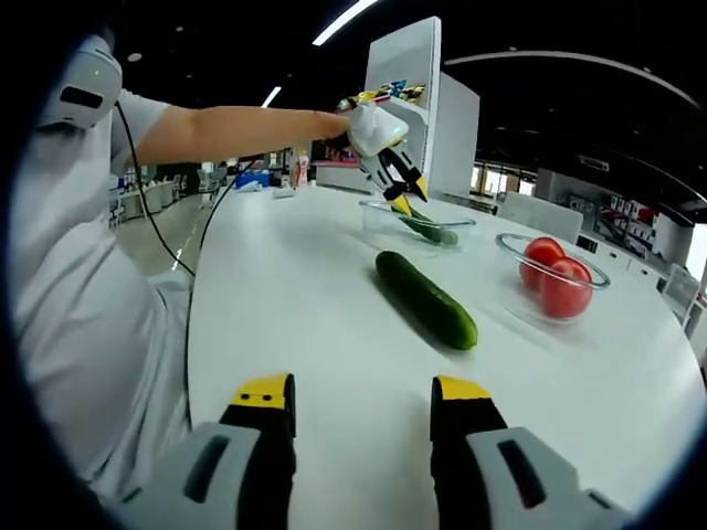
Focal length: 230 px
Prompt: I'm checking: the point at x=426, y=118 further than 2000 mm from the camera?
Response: nope

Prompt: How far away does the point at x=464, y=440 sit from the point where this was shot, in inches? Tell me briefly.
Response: The distance from the camera to the point at x=464, y=440 is 2.1 in.

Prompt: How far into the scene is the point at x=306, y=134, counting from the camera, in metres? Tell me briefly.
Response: The distance between the lens and the point at x=306, y=134 is 0.327 m.

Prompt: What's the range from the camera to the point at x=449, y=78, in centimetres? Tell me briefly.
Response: The point at x=449, y=78 is at a depth of 225.6 cm.

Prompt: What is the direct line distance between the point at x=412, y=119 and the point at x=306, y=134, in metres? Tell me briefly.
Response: The distance separating the point at x=412, y=119 and the point at x=306, y=134 is roughly 1.077 m.

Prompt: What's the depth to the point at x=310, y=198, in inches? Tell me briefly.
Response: The point at x=310, y=198 has a depth from the camera of 34.5 in.

